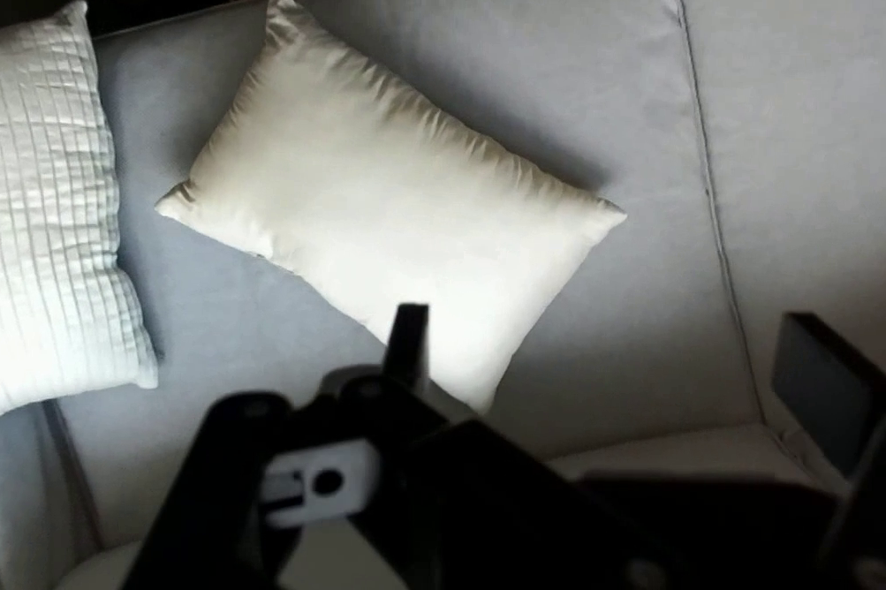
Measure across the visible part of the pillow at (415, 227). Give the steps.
True span ≈ 38.0 cm
Opposite edges: (230, 107), (543, 310)
Span in pixels = √((543 − 230)² + (310 − 107)²) = 373 px
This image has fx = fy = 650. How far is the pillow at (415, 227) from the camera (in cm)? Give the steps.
Distance = focal length × true span ÷ span in pixels = 650 × 38.0 ÷ 373 = 66.2 cm
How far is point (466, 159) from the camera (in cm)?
64.6
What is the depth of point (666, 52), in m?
0.760
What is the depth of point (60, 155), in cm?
66.2
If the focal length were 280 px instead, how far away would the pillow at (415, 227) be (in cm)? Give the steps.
Distance = focal length × true span ÷ span in pixels = 280 × 38.0 ÷ 373 = 28.5 cm
